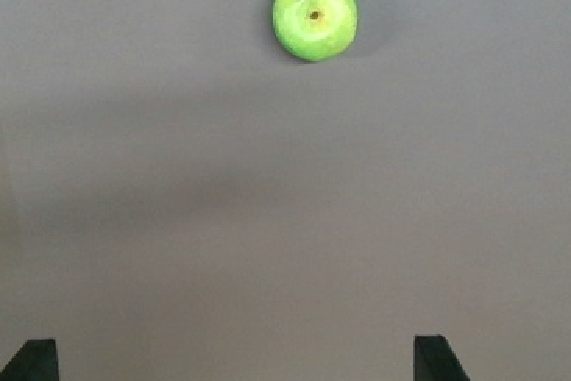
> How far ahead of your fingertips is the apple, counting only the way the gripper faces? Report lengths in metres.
0.38
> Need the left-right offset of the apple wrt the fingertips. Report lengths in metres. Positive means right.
0.05
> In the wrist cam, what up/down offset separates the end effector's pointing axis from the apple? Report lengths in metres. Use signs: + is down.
-0.12
